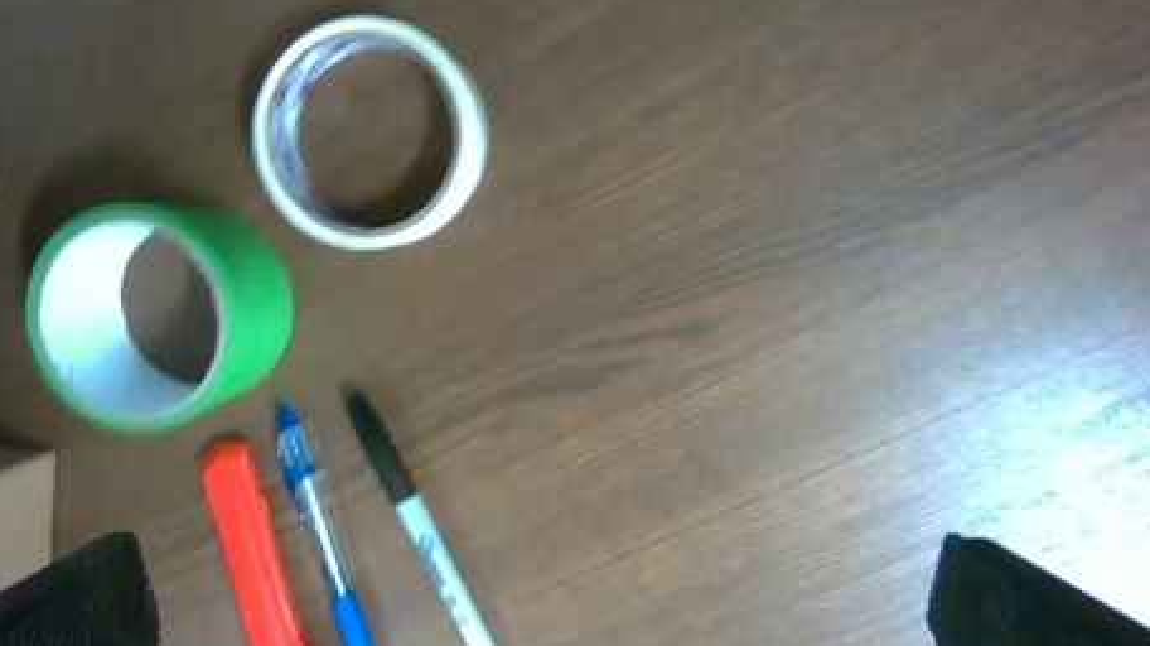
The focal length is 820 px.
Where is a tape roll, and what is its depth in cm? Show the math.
Location: (117, 389)
Edge pixels: (160, 208), (160, 430)
Span in pixels = 430 − 208 = 222 px
Physical span ≈ 8.7 cm
Distance from the camera = focal length × physical span / span in pixels = 820 × 8.7 / 222 = 32.1 cm
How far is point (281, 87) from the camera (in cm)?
33.2
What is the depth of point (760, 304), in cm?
33.8
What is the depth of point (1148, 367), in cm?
32.2
